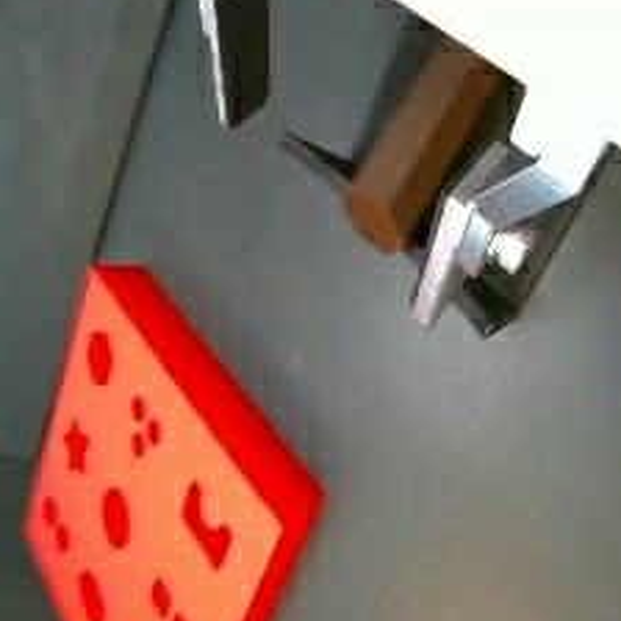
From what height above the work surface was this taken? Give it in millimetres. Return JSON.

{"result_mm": 252}

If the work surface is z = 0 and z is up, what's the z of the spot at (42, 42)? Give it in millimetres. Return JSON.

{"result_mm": 70}

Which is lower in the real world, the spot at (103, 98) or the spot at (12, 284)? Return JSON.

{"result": "spot at (103, 98)"}

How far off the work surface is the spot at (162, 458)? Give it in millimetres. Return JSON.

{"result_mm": 50}

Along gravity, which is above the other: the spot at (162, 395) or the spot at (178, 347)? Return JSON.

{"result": "spot at (162, 395)"}

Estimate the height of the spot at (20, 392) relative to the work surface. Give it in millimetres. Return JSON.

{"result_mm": 30}

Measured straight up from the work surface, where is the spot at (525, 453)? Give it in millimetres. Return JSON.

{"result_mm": 0}

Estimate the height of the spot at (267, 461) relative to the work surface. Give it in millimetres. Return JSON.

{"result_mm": 24}

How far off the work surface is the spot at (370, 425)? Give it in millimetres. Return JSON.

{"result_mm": 0}

